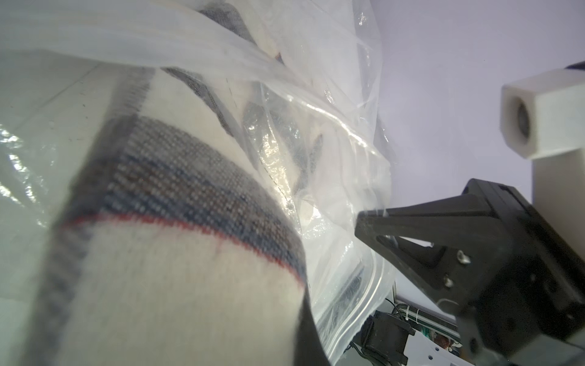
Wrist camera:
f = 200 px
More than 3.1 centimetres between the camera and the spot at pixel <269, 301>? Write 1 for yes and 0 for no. 1
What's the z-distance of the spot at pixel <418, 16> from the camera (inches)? Depth: 16.9 inches.
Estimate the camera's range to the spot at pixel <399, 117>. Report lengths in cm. Looks like 53.1 centimetres.
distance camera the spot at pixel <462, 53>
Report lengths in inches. Somewhere near 16.2 inches.
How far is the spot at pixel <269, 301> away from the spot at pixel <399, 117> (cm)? Estimated: 58.0 centimetres.
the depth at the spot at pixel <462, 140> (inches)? It's about 18.4 inches away.
